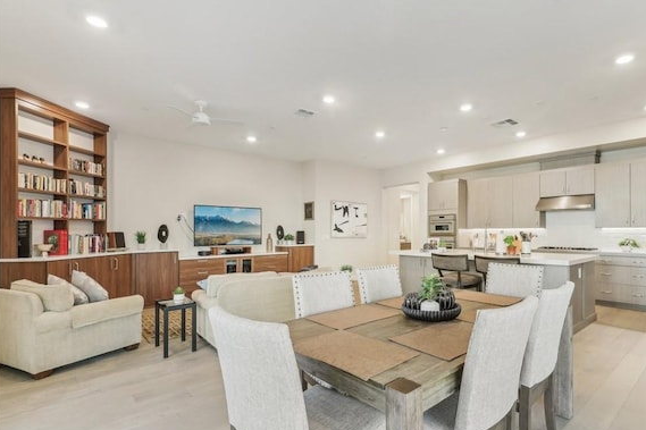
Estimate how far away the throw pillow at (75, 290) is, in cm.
328.2
